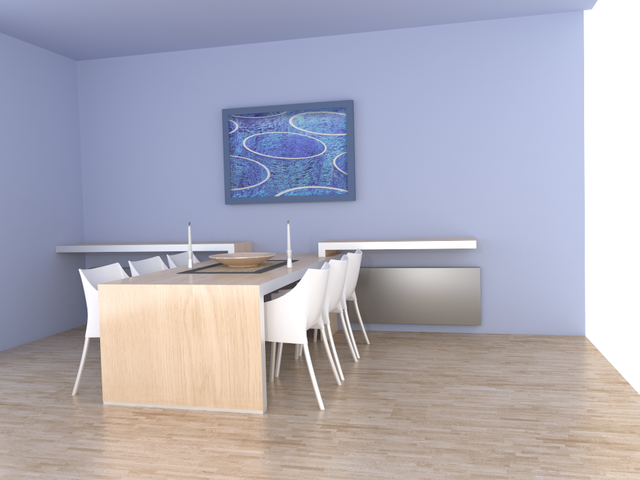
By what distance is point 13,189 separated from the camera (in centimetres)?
522

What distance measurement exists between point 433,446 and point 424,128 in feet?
10.5

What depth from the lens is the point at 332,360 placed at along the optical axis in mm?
3849

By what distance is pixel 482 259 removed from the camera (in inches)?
208

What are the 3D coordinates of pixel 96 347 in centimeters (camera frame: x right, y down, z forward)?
(-190, 92, 511)

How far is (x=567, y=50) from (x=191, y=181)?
11.6ft

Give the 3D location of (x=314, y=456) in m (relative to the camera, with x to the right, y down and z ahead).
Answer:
(-0.02, 0.99, 2.75)

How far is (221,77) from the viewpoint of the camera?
5.75m

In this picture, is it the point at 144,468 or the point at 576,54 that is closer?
the point at 144,468

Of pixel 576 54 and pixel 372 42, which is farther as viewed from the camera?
pixel 372 42

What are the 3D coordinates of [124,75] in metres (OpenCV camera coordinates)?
(-1.95, -1.64, 5.99)

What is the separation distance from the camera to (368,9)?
4805 millimetres

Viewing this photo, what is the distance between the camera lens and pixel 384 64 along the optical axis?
17.7ft

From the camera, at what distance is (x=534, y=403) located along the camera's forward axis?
3422 millimetres

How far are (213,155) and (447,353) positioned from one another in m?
2.87

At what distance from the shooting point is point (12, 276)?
204 inches

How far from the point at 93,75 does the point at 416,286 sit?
3832 millimetres

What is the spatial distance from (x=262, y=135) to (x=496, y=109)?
2.09 metres

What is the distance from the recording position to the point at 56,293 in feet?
18.9

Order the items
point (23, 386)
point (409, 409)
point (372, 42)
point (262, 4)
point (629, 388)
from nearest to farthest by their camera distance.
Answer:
1. point (409, 409)
2. point (629, 388)
3. point (23, 386)
4. point (262, 4)
5. point (372, 42)

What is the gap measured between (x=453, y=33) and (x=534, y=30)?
661 millimetres

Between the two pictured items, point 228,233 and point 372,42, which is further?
point 228,233

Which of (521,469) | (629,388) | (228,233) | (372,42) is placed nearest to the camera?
(521,469)
